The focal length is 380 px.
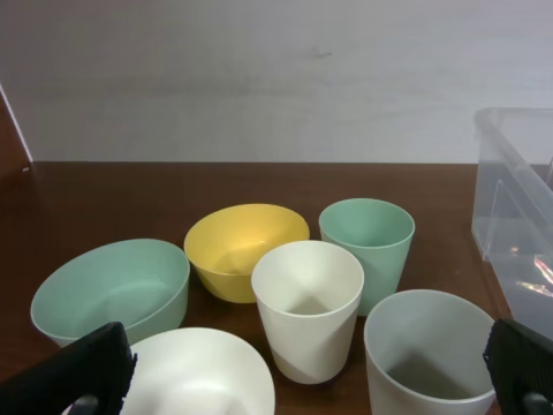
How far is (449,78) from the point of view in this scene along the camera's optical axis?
1.739 feet

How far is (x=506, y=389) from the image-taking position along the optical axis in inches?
3.25

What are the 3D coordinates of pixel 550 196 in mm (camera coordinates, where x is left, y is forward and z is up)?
(-175, 222, 7)

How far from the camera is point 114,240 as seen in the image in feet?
1.522

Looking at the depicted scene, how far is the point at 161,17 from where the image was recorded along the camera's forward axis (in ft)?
1.842

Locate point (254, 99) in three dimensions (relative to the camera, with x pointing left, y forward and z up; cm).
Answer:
(3.4, 59.7, 17.0)

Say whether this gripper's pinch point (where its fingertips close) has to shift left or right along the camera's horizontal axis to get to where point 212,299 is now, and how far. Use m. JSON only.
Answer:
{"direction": "left", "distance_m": 0.068}

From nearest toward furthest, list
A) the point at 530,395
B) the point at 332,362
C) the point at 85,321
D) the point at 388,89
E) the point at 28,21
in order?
the point at 530,395
the point at 332,362
the point at 85,321
the point at 388,89
the point at 28,21

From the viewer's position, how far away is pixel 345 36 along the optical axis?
529 mm

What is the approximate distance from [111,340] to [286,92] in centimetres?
53.7

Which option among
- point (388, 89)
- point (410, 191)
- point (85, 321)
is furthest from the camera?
point (388, 89)

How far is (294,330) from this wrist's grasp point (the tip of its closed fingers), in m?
0.140

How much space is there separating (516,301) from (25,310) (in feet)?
1.446

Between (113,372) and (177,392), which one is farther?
(177,392)

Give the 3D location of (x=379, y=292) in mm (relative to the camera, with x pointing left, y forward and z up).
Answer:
(-85, 301, -70)

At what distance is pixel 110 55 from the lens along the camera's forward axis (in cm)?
60.2

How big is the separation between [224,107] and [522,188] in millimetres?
465

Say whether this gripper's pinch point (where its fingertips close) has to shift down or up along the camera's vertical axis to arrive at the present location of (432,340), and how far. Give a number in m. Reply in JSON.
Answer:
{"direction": "down", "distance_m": 0.055}

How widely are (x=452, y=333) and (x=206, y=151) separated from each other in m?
0.514

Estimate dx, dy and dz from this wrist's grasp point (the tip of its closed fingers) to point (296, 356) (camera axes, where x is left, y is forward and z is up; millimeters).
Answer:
(-5, 149, -64)

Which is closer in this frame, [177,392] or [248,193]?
[177,392]

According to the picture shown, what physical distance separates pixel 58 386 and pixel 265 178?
52.0 centimetres

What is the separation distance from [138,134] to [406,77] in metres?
0.446

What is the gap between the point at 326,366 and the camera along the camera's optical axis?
254mm

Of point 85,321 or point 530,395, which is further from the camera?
point 85,321

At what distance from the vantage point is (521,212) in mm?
266

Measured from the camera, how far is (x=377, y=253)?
0.273 m
